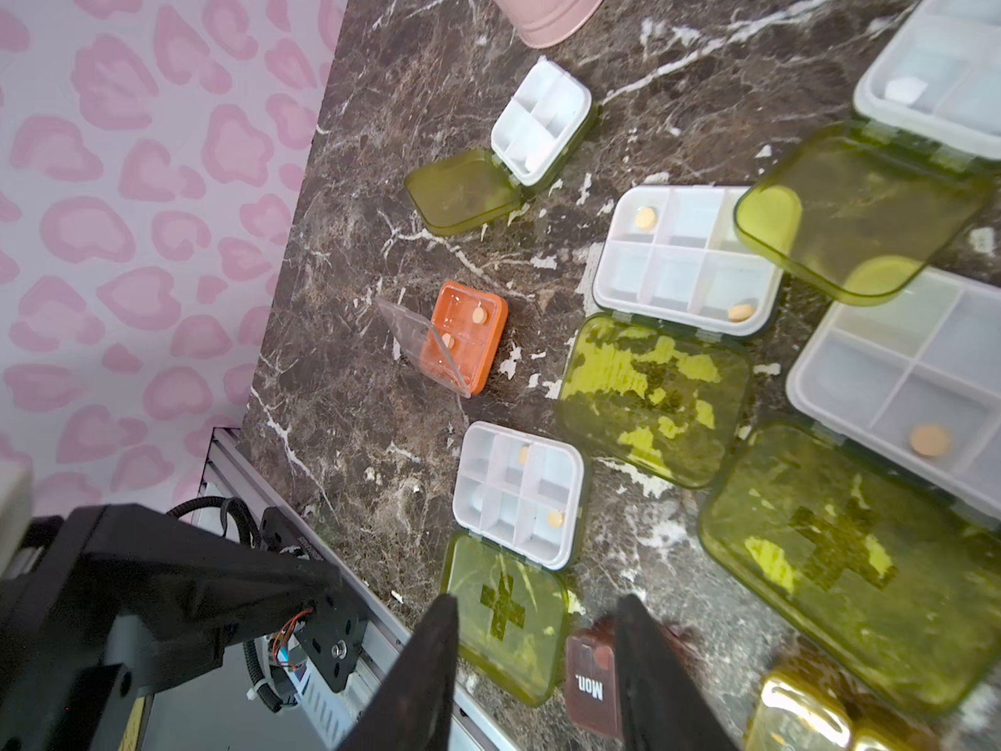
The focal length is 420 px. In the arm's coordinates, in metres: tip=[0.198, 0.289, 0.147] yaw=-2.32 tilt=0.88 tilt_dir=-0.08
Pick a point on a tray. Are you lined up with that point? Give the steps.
Tray: pixel (675, 272)
Spot straight below the gripper: (704, 535)
Offset right in the image ≈ -0.003 m
Offset up in the image ≈ 0.122 m
Image right, in the arm's axes = (cos(yaw), sin(yaw)) = (cos(-2.32), sin(-2.32)) = (-0.681, -0.732)
Image up, in the arm's axes = (-sin(yaw), cos(yaw)) = (0.732, -0.681)
Move = offset right * image right + offset up * image up = -0.003 * (-0.681, -0.732) + 0.122 * (0.732, -0.681) = (0.091, -0.081) m
Target = tip + move = (0.198, 0.289) + (0.091, -0.081) = (0.289, 0.208) m
Distance to move = sqrt(0.091^2 + (-0.081)^2) = 0.122 m
Lined up (within 0.02 m)? 0.122 >= 0.02, so no
